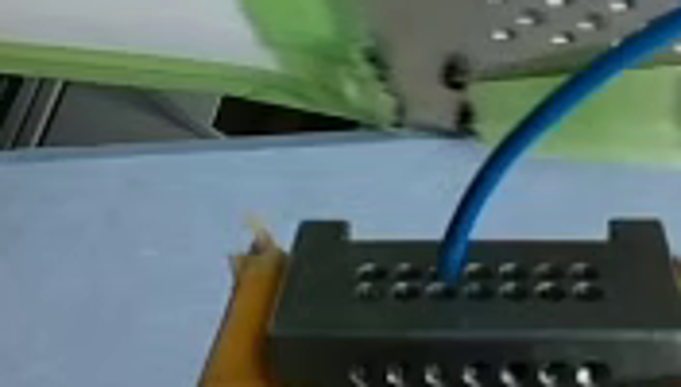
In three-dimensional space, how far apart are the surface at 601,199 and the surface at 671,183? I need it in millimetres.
It comes to 29 millimetres.
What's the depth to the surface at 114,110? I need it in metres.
About 1.069 metres.
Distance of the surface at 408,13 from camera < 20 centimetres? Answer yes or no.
No.
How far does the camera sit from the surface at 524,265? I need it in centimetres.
12.1 centimetres, roughly.
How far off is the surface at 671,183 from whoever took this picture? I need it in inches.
The camera is 18.1 inches from the surface at 671,183.
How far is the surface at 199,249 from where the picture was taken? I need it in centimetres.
Its depth is about 51.7 centimetres.
